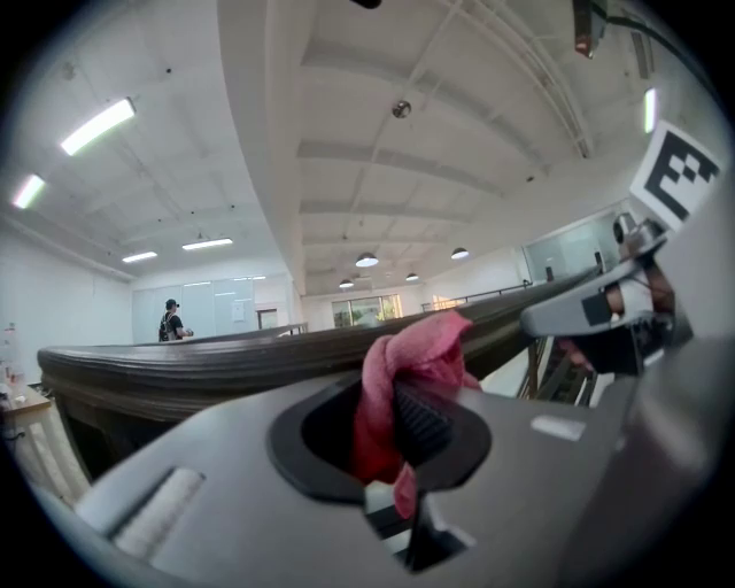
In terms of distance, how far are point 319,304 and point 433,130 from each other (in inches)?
246.43

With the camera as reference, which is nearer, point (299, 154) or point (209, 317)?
point (299, 154)

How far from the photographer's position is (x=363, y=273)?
22.107ft

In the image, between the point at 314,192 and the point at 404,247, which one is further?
the point at 404,247

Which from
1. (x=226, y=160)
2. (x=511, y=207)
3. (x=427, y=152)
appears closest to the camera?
(x=226, y=160)

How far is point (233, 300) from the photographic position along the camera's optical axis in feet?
12.075

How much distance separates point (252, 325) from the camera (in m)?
3.711

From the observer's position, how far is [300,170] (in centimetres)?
271.4

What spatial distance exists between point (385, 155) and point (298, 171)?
63.44 inches

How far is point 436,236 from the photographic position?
637.6 centimetres

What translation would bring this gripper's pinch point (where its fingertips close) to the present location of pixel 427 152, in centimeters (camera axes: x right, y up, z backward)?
(109.4, 256.3, -258.0)

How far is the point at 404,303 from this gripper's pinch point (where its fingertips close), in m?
7.230

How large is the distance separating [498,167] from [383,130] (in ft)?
9.720

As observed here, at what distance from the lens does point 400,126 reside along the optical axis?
212.7cm

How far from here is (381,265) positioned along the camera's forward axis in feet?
23.070

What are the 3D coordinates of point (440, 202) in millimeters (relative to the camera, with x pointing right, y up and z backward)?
(2025, 2348, -4444)

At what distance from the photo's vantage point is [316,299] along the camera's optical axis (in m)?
6.560

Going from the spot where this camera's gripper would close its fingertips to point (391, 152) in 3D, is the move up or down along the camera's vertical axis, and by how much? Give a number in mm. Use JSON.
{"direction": "up", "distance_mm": 2458}

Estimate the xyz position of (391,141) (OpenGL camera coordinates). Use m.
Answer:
(0.368, 2.430, -2.419)

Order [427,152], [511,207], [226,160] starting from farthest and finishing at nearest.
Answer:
1. [511,207]
2. [427,152]
3. [226,160]

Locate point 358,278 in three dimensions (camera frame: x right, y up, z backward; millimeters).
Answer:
(-402, 253, -6620)

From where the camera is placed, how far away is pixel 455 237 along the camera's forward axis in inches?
237.50

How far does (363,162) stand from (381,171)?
0.615 m

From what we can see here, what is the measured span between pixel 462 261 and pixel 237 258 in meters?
7.314

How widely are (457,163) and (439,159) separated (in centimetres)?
49.5

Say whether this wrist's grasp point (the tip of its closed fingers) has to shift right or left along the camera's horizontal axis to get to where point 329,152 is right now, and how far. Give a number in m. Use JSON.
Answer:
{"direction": "left", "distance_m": 0.674}

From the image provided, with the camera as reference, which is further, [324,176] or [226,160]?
[324,176]
